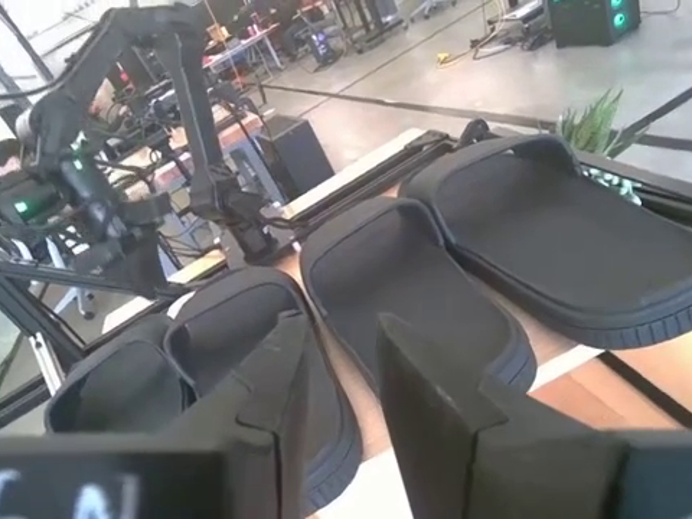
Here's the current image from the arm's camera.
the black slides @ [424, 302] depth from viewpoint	26.5 centimeters
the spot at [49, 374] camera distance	68.3 centimeters
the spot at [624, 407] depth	34.5 centimeters
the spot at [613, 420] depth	34.1 centimeters
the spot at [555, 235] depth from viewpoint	26.4 centimeters
